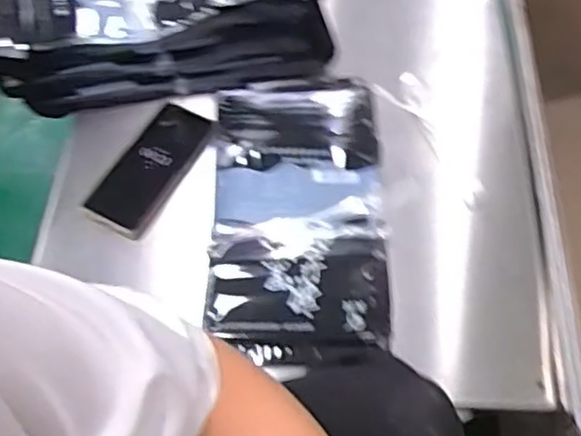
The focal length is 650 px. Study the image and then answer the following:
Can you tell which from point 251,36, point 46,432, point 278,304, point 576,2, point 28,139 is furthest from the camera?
point 28,139

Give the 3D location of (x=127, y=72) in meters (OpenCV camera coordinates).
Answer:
(-0.176, -0.159, 0.717)

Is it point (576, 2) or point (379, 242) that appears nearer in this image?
point (379, 242)

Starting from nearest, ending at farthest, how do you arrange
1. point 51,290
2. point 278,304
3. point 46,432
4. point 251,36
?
point 46,432 → point 51,290 → point 278,304 → point 251,36

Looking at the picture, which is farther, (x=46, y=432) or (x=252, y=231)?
(x=252, y=231)

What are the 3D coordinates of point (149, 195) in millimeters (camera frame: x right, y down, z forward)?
(-145, -24, 690)

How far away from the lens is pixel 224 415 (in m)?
0.38

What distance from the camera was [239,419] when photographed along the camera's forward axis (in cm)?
38.0

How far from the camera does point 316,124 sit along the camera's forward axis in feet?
2.42

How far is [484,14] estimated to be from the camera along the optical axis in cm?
83.4

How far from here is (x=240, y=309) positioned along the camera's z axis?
0.64 meters

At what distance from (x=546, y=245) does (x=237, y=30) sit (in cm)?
40.4

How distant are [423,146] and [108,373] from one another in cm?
53.6

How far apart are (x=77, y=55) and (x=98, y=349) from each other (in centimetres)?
45.9

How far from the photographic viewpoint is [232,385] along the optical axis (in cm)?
38.5

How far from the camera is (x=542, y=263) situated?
67.4 cm

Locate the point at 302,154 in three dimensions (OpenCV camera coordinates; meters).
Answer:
(0.014, -0.071, 0.721)

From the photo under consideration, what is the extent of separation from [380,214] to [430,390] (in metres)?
0.26

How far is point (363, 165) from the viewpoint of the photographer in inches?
28.29

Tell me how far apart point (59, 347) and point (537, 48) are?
98.7 centimetres

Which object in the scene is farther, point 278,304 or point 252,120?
point 252,120

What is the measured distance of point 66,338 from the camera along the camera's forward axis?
12.04 inches

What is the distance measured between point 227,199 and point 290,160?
0.270ft
